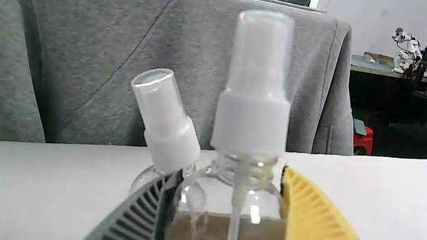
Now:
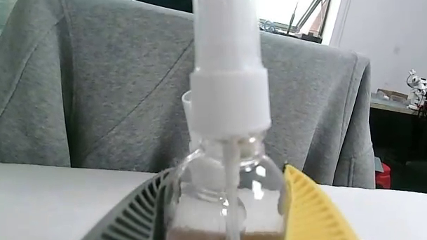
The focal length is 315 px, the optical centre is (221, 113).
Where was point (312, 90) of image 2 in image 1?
[291, 57]
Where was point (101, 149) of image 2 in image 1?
[75, 122]
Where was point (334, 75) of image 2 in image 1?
[314, 42]
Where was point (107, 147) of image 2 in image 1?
[81, 121]
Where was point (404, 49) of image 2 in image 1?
[392, 11]
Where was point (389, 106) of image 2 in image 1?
[375, 69]
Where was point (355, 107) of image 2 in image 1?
[335, 74]
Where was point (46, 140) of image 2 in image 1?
[17, 114]
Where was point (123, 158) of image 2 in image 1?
[99, 131]
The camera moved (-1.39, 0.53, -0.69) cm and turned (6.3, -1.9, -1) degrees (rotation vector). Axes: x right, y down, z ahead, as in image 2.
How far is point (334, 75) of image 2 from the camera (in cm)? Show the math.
Same point in image 1: (314, 42)
Lens distortion: small
With the camera's turn undone = (314, 42) rotated by (-6.3, 1.9, 1) degrees = (325, 79)
Parallax in x = 325 - 334 = -9 px, too small to triangulate
Depth by eye ≈ 40.4 cm
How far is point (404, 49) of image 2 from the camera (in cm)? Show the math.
Same point in image 1: (392, 11)
Lens distortion: small
With the camera's turn undone = (392, 11) rotated by (-6.3, 1.9, 1) degrees = (402, 50)
Parallax in x = 402 - 404 = -2 px, too small to triangulate
Depth by eye ≈ 216.3 cm
